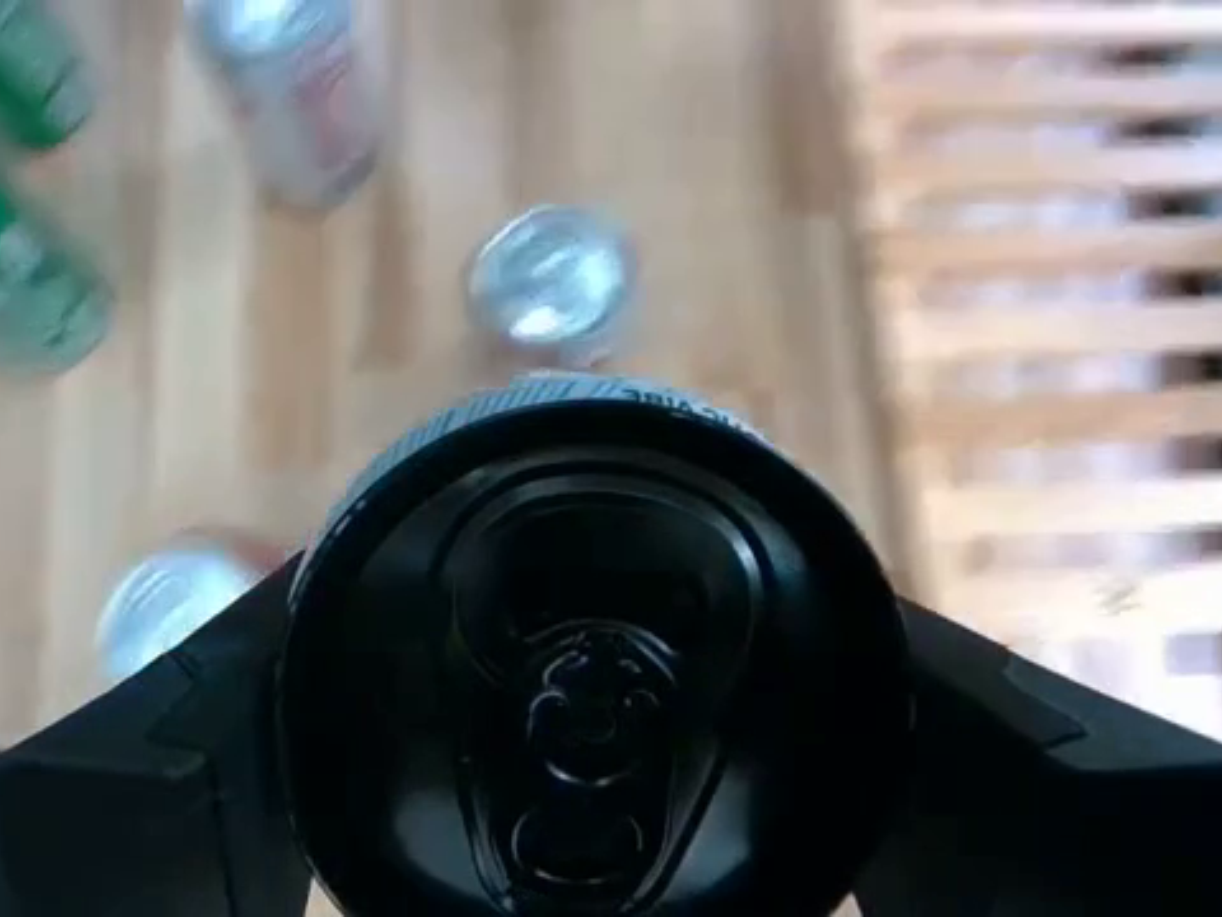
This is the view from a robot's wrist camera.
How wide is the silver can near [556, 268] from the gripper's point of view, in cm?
5.7

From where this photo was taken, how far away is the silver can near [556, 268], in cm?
29.9

